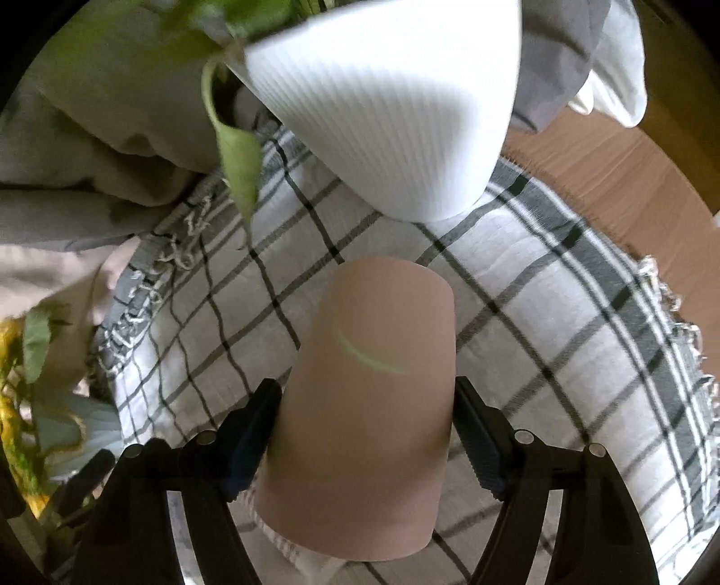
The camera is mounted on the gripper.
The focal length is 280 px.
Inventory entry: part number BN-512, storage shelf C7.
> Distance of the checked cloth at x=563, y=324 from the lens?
Around 13.7 cm.
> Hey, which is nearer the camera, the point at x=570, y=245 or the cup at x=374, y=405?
The cup at x=374, y=405.
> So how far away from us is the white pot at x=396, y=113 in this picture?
Around 8.3 cm.
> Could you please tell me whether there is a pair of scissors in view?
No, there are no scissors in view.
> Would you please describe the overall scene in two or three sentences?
A dusty pink, tapered cup-like object sits between two black gripper fingers, above a fringed black-and-white checked cloth. The cloth lies on a brown wooden surface, with grey fabric behind it. Something yellow and green is partly visible at the left edge.
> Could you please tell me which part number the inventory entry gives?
Part number BN-512.
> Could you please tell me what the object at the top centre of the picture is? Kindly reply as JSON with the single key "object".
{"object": "white ribbed plant pot"}
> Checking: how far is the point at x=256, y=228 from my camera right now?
Around 23.6 cm.
